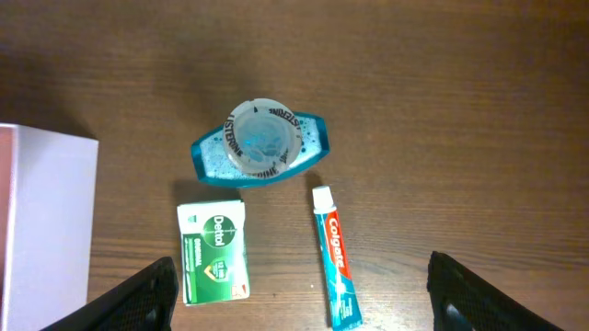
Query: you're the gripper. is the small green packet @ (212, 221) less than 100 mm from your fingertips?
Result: no
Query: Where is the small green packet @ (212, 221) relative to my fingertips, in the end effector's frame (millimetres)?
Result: left 70 mm, then down 81 mm, then forward 143 mm
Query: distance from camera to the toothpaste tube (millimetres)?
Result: about 280 mm
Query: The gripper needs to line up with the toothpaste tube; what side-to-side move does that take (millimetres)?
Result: right 43 mm
